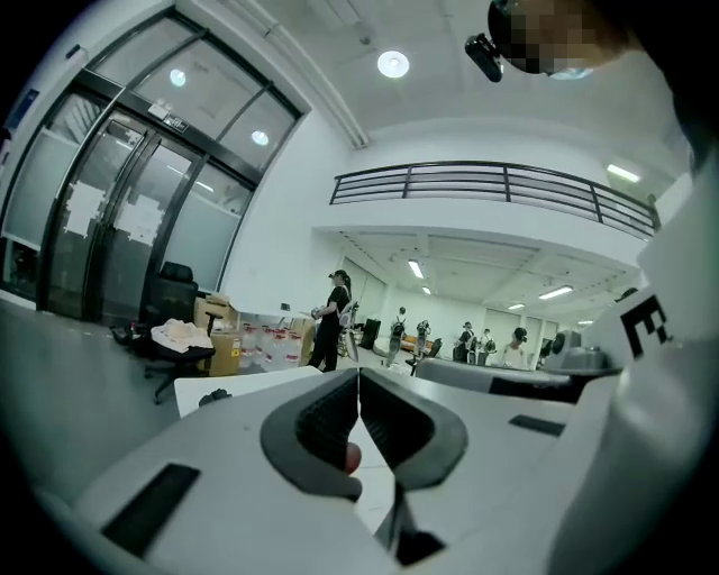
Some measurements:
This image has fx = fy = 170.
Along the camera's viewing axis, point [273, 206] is 2.43 meters out.
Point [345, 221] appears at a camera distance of 2.80 meters.
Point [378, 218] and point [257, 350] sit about 2.59 meters from each other.
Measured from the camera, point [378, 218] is 2.49 meters away.
